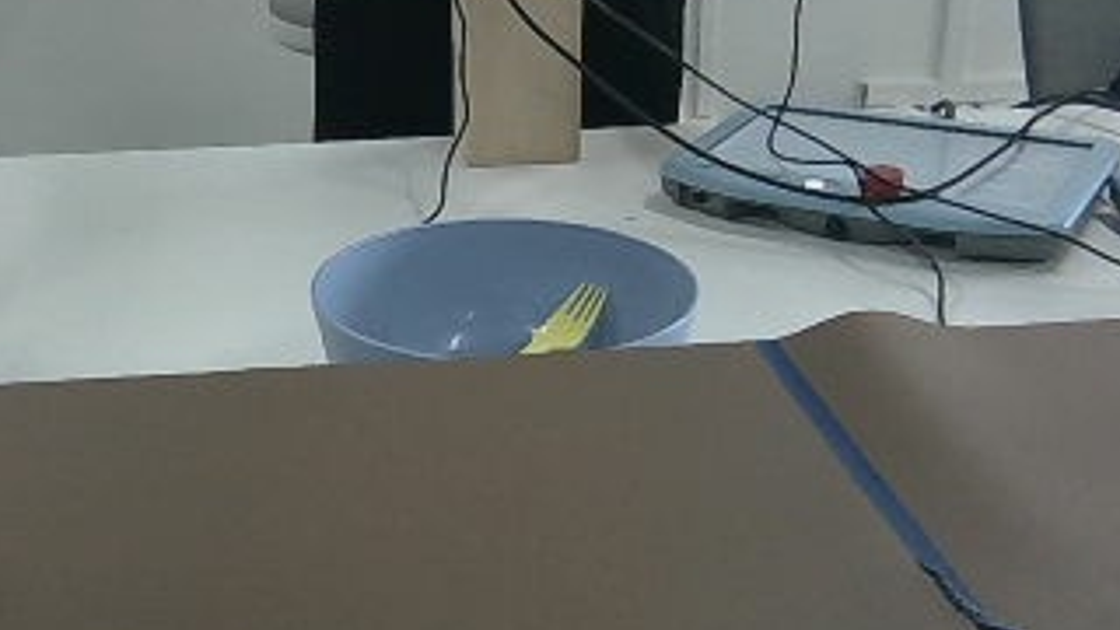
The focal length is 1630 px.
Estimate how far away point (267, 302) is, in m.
1.06
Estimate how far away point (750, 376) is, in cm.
70.6
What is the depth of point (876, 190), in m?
1.13
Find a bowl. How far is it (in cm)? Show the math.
Pixel: (425, 292)
Edges: (312, 295), (694, 282)
Apparent size = √((694 - 312)² + (295 - 282)²) = 382 px
True size ≈ 19.4 cm
Depth = focal length · true size / apparent size = 1630 · 19.4 / 382 = 82.8 cm
